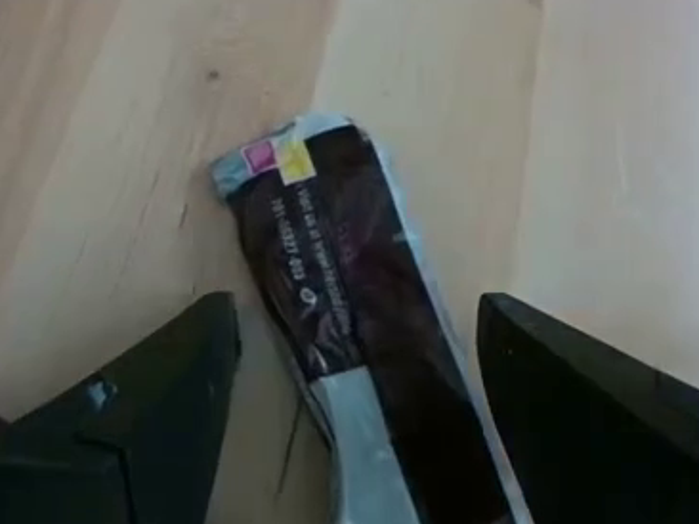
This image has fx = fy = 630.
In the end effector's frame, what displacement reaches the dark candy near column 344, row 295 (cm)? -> 0.5 centimetres left, then 1.0 centimetres up, then 0.8 centimetres back
